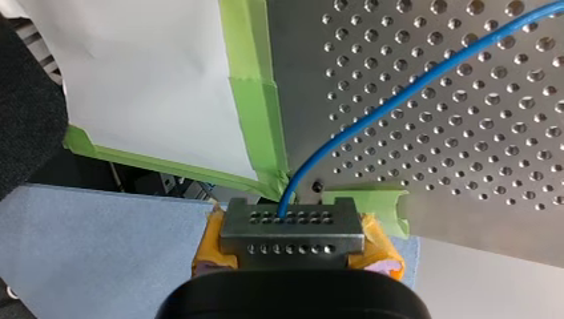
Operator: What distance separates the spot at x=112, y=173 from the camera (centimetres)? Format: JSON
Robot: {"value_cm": 86.9}
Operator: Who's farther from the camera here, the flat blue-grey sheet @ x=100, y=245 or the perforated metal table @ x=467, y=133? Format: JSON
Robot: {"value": "flat blue-grey sheet"}
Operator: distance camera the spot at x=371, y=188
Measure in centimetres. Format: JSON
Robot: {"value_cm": 36.2}
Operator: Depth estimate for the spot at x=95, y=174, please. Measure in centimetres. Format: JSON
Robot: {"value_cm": 83.2}
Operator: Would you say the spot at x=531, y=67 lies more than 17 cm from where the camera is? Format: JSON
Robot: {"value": true}
